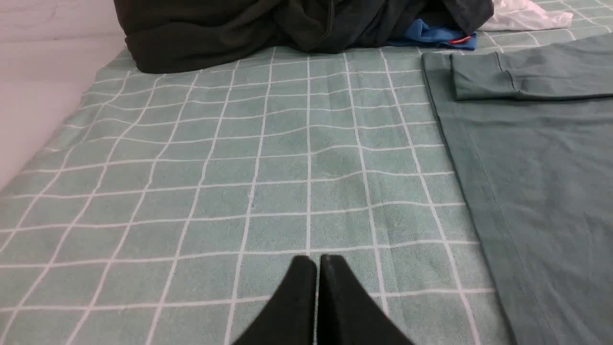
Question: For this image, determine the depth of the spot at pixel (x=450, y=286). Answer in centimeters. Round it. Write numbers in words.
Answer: twenty-seven centimetres

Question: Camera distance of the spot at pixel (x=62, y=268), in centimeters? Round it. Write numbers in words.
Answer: thirty-one centimetres

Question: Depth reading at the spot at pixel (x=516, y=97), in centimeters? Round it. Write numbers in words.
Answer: forty-three centimetres

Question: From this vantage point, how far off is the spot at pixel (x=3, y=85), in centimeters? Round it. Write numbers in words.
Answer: fifty-eight centimetres

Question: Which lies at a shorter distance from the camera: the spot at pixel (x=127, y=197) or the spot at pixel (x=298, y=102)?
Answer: the spot at pixel (x=127, y=197)

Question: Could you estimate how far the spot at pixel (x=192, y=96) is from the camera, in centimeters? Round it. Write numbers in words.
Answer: fifty-one centimetres

